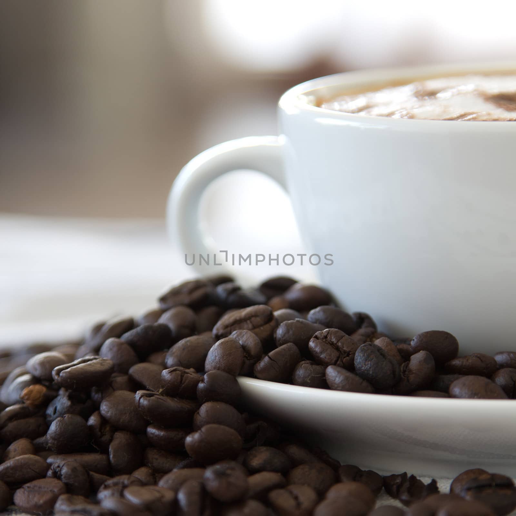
From the image, the width of the roasted coffee bean at pixel <247, 322> is estimated at 7 mm.
To grasp the cup handle at pixel <205, 175>, the gripper must open about 30 mm.
The span of the roasted coffee bean at pixel <247, 322> along its longest direction is 11 mm.
Comparing how far the cup handle at pixel <205, 175> and the roasted coffee bean at pixel <247, 322> are from the camera, the farther is the cup handle.
